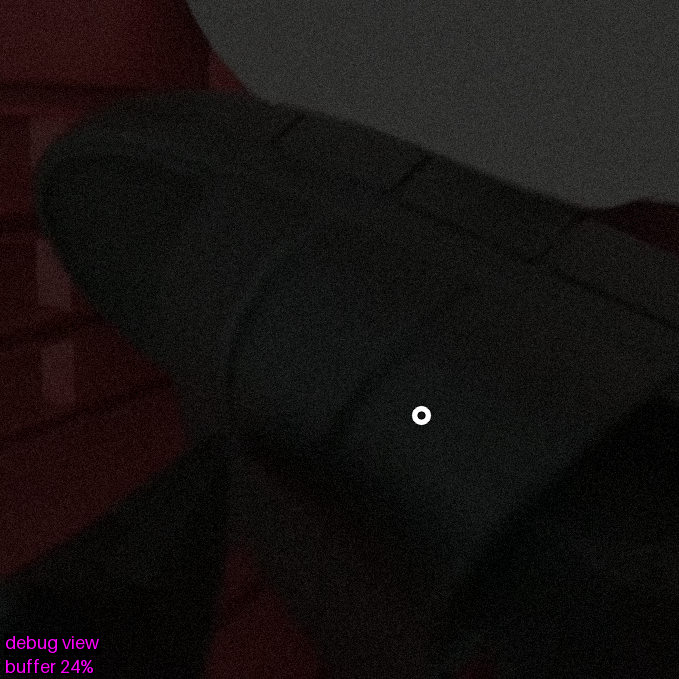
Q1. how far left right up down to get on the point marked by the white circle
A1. right: 0.9cm and up: 1.9cm

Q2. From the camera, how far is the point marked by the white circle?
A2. 8.1cm

